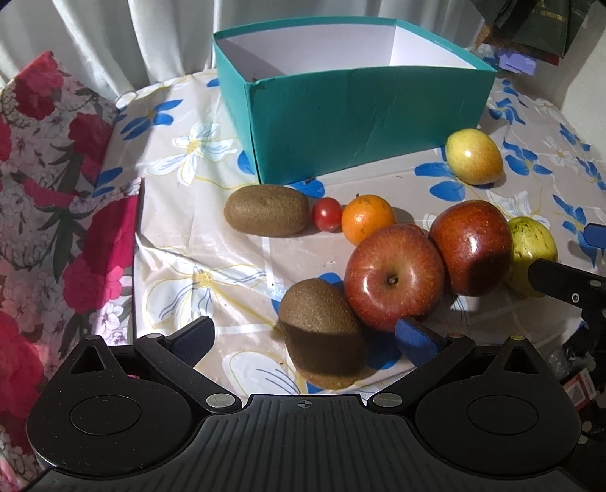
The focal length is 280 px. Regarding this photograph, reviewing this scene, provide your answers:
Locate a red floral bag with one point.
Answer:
(49, 196)

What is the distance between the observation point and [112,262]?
0.705ft

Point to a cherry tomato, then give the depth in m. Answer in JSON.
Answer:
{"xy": [326, 214], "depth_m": 0.215}

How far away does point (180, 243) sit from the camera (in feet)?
0.74

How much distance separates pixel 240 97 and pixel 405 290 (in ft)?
0.60

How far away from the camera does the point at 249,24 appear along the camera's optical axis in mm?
271

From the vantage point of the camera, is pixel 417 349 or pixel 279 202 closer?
pixel 417 349

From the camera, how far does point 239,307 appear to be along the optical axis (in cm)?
19.8

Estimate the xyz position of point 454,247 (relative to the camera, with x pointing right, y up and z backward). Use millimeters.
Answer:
(99, 1, -166)

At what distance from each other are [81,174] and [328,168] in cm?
29.4

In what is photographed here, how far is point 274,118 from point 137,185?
171mm

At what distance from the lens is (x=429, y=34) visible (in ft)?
0.92

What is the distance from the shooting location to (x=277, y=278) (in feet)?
0.69

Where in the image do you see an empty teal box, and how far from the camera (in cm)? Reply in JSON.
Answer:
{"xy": [356, 113], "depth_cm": 21.5}

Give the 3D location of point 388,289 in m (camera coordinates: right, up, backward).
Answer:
(0.049, -0.023, -0.157)

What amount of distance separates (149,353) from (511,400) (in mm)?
108

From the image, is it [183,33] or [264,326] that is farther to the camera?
[183,33]

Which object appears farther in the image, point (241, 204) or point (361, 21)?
point (361, 21)

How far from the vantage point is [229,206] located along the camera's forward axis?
0.21m

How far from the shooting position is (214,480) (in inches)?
1.41
